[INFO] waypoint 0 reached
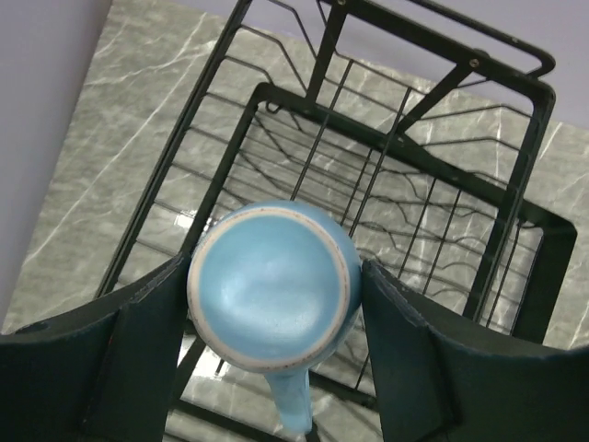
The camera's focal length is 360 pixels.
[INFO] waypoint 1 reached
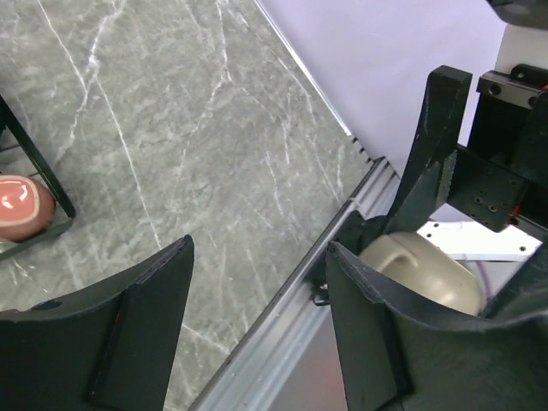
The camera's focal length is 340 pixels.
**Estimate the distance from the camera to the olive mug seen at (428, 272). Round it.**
Estimated at 16 centimetres.

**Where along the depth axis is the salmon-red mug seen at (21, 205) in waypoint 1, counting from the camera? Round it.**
Around 28 centimetres.

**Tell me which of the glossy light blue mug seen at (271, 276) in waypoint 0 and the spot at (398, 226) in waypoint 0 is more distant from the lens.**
The spot at (398, 226) in waypoint 0 is the farther one.

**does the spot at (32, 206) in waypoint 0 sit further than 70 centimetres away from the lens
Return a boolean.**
False

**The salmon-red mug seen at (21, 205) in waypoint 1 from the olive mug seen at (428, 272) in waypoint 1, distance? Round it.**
I get 31 centimetres.

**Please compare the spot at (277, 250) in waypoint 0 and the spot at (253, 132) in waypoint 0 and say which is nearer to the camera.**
I'd say the spot at (277, 250) in waypoint 0.

